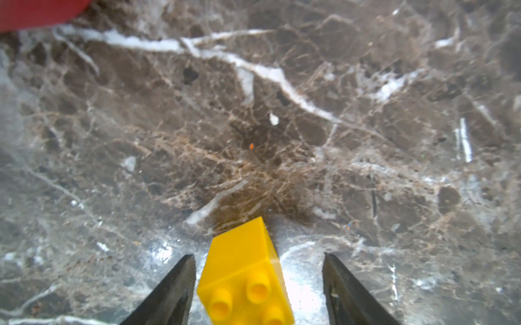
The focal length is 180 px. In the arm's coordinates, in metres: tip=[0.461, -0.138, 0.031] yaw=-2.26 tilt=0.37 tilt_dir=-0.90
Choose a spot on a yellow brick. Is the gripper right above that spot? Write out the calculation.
Yellow brick: at (247, 287)
Where the gripper would land: (258, 265)
Gap right in the picture: about -0.007 m
Gap up in the picture: about 0.008 m (measured parallel to the ground, though from here the point appears below the landing spot)
Picture right, in the arm's axes = (cos(yaw), sin(yaw)) = (cos(-2.26), sin(-2.26)) = (-0.636, -0.772)
Picture up, in the arm's axes = (-sin(yaw), cos(yaw)) = (0.772, -0.636)
Move = gap right * picture right + gap up * picture up = -0.007 * (-0.636, -0.772) + 0.008 * (0.772, -0.636) = (0.011, 0.000) m
Goal = tip + move = (0.461, -0.138) + (0.011, 0.000) = (0.472, -0.138) m
Distance to move = sqrt(0.011^2 + 0.000^2) = 0.011 m
Lined up (within 0.02 m)? 0.011 < 0.02, so yes
